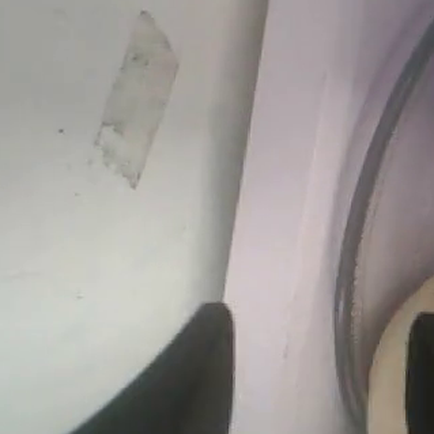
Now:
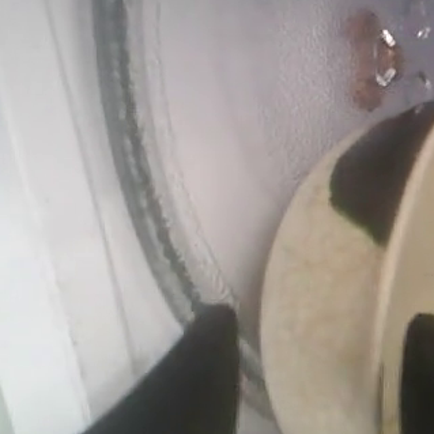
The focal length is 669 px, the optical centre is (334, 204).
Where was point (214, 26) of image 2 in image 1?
[409, 171]
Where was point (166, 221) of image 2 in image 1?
[355, 279]
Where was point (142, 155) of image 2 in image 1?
[356, 241]
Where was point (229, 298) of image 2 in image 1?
[366, 342]
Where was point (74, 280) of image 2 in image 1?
[307, 305]
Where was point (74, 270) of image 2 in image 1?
[309, 298]
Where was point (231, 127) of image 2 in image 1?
[398, 234]
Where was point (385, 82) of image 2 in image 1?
out of view
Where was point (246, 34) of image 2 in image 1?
[423, 178]
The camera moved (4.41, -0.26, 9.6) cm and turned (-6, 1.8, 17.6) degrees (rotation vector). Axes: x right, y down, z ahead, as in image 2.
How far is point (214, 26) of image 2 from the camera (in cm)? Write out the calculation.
Same point in image 1: (409, 171)
Lens distortion: small
With the camera's turn undone = (409, 171) rotated by (6, -1.8, -17.6) degrees = (365, 83)
Disparity in x = 365 - 214 = 151 px
Pixels from centre = 365 - 334 = 31 px
Depth = (focal length * move right - pixels from centre * move ahead) / disparity = (669 * 4.41 - 31 * 9.6) / 151 = (2950.29 - 297.6) / 151 = 2652.69 / 151 = 17.6 cm
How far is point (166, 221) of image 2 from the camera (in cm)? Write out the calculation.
Same point in image 1: (355, 279)
Lens distortion: small
With the camera's turn undone = (355, 279) rotated by (6, -1.8, -17.6) degrees = (345, 203)
Disparity in x = 345 - 166 = 179 px
Pixels from centre = 345 - 334 = 11 px
Depth = (focal length * move right - pixels from centre * move ahead) / disparity = (669 * 4.41 - 11 * 9.6) / 179 = (2950.29 - 105.6) / 179 = 2844.69 / 179 = 15.9 cm
